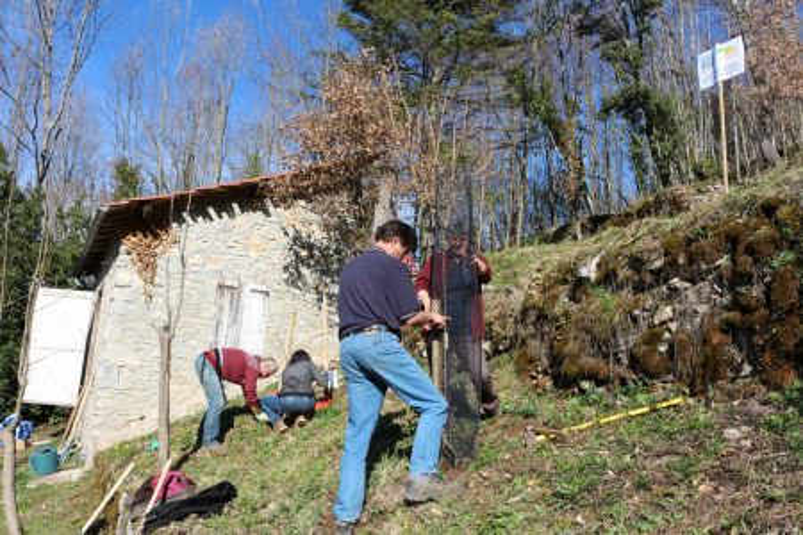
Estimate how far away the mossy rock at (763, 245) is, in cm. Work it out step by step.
Edge pixels: (763, 225), (763, 259)
Actual size: about 24.6 cm
Size in pixels = 259 - 225 = 34 px
Focal length: about 670 px
Depth = focal length * actual size / size in pixels = 670 * 24.6 / 34 = 484.8 cm
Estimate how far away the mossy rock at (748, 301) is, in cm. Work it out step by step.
Edge pixels: (731, 301), (764, 301)
Actual size: about 23.1 cm
Size in pixels = 764 - 731 = 33 px
Depth = focal length * actual size / size in pixels = 670 * 23.1 / 33 = 469.0 cm
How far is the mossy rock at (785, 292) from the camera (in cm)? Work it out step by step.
Edge pixels: (785, 265), (785, 312)
Actual size: about 32.1 cm
Size in pixels = 312 - 265 = 47 px
Depth = focal length * actual size / size in pixels = 670 * 32.1 / 47 = 457.6 cm
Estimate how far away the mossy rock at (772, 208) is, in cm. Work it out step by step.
Edge pixels: (781, 198), (765, 218)
Actual size: about 19.5 cm
Size in pixels = sqrt((781 - 765)^2 + (218 - 198)^2) = 26 px
Depth = focal length * actual size / size in pixels = 670 * 19.5 / 26 = 502.5 cm
